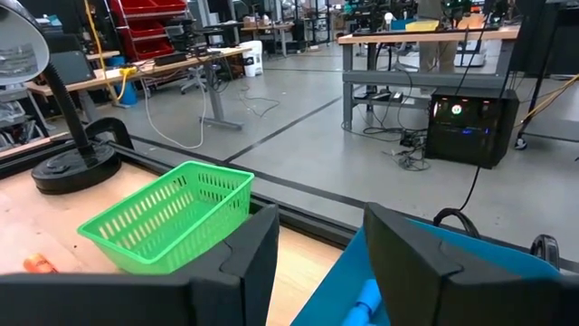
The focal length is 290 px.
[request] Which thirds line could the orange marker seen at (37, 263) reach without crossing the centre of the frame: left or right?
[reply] left
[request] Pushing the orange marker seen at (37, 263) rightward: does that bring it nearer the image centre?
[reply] yes
